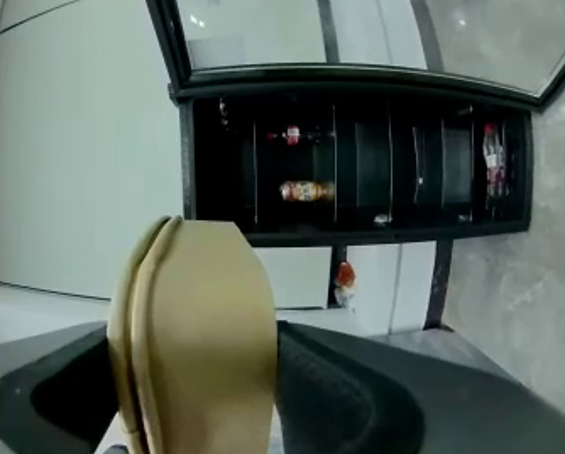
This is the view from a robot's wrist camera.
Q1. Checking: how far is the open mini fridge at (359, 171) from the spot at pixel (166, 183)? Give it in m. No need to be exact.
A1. Close to 0.89 m.

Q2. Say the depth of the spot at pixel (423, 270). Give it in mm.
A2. 1246 mm, roughly.

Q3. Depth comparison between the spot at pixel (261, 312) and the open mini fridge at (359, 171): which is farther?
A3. It would be the open mini fridge at (359, 171).

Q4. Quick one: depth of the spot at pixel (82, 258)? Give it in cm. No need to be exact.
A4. About 116 cm from the camera.

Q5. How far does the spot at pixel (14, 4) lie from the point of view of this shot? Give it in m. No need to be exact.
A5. The depth is 0.77 m.

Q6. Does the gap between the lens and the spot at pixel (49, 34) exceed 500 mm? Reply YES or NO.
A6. YES

